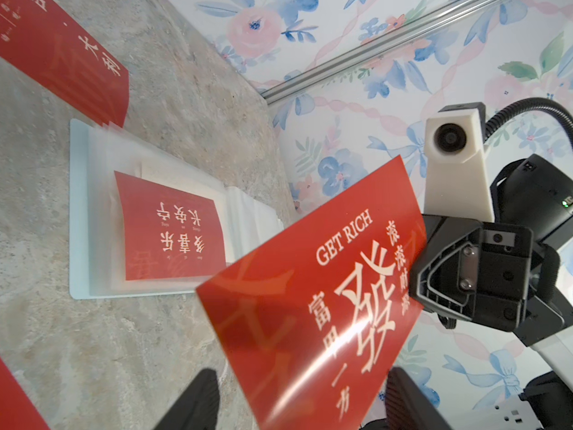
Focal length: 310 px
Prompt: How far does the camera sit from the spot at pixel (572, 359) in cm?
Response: 30.6

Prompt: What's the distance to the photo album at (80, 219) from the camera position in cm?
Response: 25.2

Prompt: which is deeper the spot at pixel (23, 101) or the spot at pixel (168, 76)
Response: spot at pixel (168, 76)

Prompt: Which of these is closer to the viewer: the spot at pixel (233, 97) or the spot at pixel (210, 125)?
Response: spot at pixel (210, 125)

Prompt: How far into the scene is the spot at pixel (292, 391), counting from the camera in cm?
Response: 10.2

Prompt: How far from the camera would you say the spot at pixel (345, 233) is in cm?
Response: 13.1

